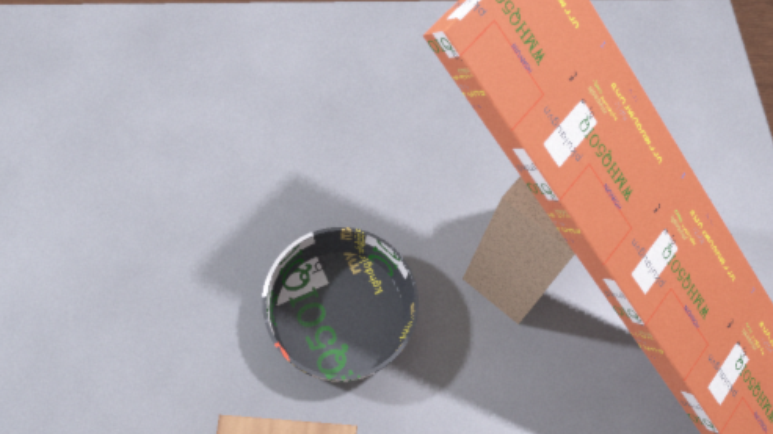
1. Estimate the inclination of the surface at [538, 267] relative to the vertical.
0°
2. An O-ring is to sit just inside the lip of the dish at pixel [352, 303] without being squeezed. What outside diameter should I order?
6 cm
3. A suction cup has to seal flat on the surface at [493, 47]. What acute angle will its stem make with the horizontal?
53°
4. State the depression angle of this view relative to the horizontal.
68°
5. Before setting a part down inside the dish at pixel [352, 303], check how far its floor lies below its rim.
2 cm
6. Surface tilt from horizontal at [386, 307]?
0°
